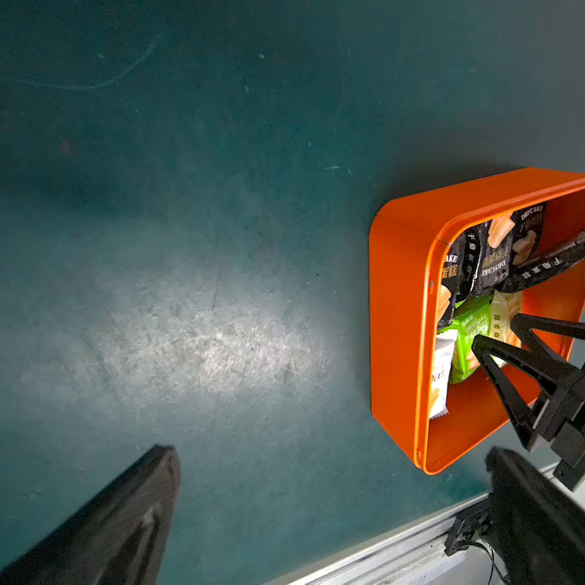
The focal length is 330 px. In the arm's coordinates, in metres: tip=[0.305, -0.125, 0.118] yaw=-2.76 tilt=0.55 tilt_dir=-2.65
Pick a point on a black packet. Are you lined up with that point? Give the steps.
Black packet: pixel (563, 257)
Where the gripper would land: (233, 313)
Gap right in the picture ≈ 0.231 m
Gap up in the picture ≈ 0.004 m
Picture right, in the arm's axes = (cos(yaw), sin(yaw)) = (cos(-2.76), sin(-2.76)) = (-0.928, -0.372)
Picture up, in the arm's axes = (-sin(yaw), cos(yaw)) = (0.372, -0.928)
Move = gap right × picture right + gap up × picture up = 0.231 × (-0.928, -0.372) + 0.004 × (0.372, -0.928) = (-0.213, -0.090) m
Target = tip + move = (0.305, -0.125) + (-0.213, -0.090) = (0.092, -0.215) m
Length of the move = √((-0.213)² + (-0.090)²) = 0.231 m
Lined up (within 0.02 m)? 0.231 ≥ 0.02, so no
